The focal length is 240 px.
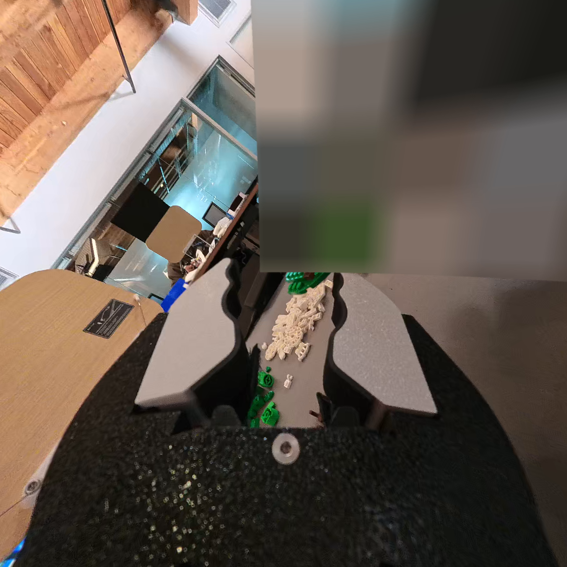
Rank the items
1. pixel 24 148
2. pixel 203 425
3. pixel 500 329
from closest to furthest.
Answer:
pixel 203 425, pixel 500 329, pixel 24 148

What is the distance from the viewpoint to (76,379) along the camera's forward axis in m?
0.32

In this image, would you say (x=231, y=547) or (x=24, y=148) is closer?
(x=231, y=547)

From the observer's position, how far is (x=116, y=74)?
3182 mm

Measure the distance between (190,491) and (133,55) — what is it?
492.7 cm

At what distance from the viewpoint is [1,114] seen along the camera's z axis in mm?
2557

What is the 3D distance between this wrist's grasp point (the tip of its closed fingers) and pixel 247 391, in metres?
0.21

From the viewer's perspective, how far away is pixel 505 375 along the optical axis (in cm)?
11.8

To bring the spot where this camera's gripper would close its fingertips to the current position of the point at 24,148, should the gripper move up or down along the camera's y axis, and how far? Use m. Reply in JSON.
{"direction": "up", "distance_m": 1.630}

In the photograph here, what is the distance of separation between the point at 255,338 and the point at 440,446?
1.315ft

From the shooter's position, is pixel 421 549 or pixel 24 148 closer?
pixel 421 549

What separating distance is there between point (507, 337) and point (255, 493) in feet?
0.49

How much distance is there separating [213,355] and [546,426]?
13.8 centimetres

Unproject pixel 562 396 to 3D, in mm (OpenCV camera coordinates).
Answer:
(116, 47, 99)

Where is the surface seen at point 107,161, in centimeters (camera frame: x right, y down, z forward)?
(-240.2, -166.0, 325.0)

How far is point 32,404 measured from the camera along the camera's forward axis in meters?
0.29

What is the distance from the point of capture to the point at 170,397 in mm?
62

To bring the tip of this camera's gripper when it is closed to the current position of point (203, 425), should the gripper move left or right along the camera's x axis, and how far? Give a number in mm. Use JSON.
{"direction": "left", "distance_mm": 23}

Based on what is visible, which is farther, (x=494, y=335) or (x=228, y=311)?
(x=494, y=335)

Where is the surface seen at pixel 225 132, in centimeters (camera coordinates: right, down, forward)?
(-91.4, -237.2, 372.9)

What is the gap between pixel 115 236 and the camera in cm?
358.4

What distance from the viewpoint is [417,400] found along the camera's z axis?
0.205 ft

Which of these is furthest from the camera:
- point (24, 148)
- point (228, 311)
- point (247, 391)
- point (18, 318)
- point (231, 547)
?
point (24, 148)

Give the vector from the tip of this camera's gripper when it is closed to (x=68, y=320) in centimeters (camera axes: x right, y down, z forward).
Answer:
(-33.4, 6.8, 22.7)

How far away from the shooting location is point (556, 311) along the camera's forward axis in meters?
0.12

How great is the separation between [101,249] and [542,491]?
186.8cm

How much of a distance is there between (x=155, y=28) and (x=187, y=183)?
2.06m
